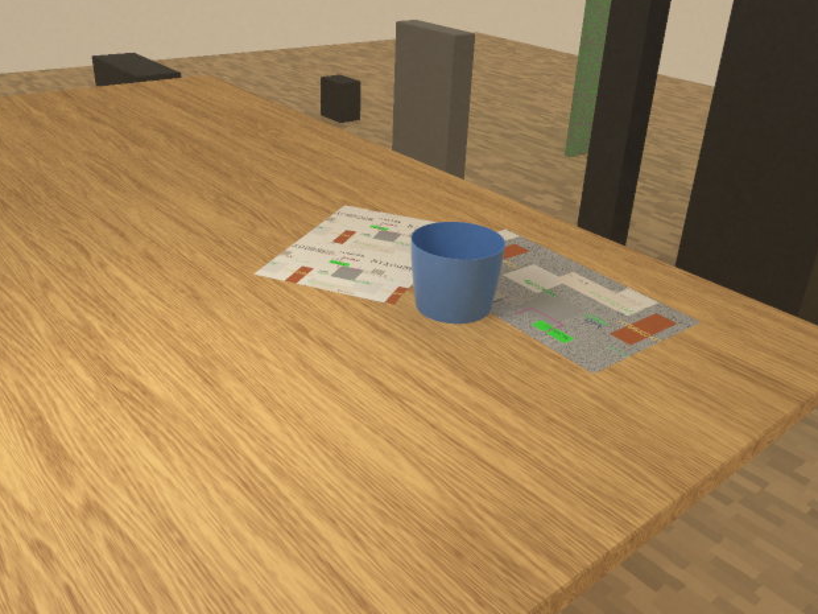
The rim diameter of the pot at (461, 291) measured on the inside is 4.7 inches.
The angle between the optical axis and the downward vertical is 62 deg.
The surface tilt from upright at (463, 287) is 6 deg.
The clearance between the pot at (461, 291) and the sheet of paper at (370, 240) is 0.8 inches.
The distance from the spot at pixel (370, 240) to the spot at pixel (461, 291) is 11.4 inches.
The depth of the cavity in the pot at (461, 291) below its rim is 3.6 inches.
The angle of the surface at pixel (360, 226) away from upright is 90 deg.
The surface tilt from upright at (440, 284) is 6 deg.
